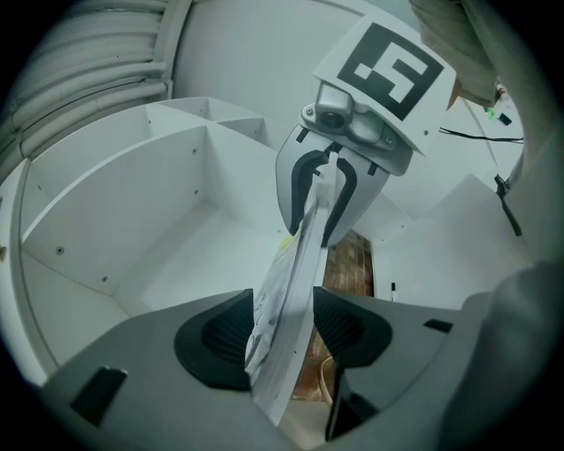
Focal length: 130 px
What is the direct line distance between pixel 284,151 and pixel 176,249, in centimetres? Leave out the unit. 34.2
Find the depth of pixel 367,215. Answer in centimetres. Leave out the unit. 56.8
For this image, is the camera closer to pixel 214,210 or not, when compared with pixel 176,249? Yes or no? no
